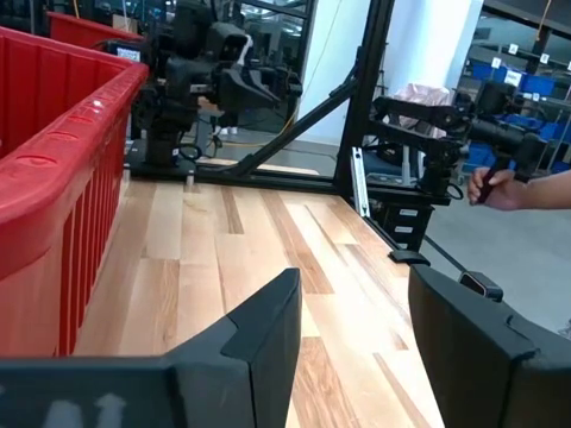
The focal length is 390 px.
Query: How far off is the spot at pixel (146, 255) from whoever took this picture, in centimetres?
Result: About 48.3cm
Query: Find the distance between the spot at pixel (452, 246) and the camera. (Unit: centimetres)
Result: About 304.6cm
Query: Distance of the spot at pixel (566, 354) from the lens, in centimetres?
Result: About 5.5cm
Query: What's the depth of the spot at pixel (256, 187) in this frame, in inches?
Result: About 31.5in
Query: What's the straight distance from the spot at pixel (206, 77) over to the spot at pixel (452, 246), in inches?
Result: About 114.9in
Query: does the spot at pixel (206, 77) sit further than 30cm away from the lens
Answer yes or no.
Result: Yes
